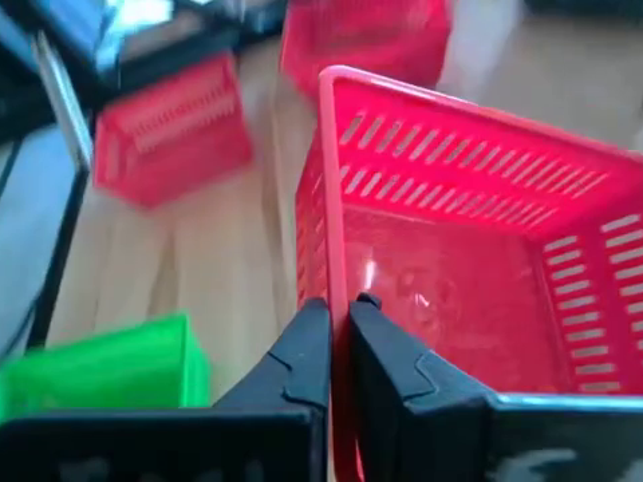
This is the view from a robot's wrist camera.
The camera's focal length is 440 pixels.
Input: Tell me the distance from the viewpoint to the red baskets @ (172, 127). [centimeters] Roughly is fine.
Output: 46
Input: Could you estimate how far the surface at (164, 134) is from the camera? [centimeters] Roughly is fine.
Output: 46
Input: How far would I have to move to get from the surface at (638, 93) to the surface at (148, 83) in a straight line? [centimeters] Roughly is fine.
Output: 53
Input: Guess how far the surface at (138, 360) is from the lens. [centimeters] Roughly is fine.
Output: 30
Input: How far into the scene is the surface at (184, 419), counting from the camera? [centimeters] Roughly is fine.
Output: 3
Input: Does the surface at (604, 138) fall at a range of less than 10 centimetres from the camera?
Output: No
